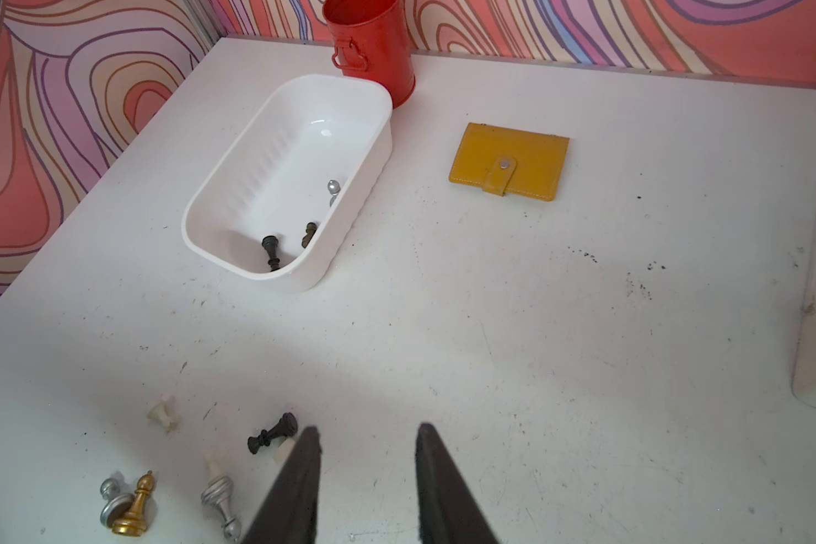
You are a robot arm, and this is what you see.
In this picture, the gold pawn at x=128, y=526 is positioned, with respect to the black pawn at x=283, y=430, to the left.
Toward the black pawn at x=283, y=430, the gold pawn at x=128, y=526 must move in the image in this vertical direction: up.
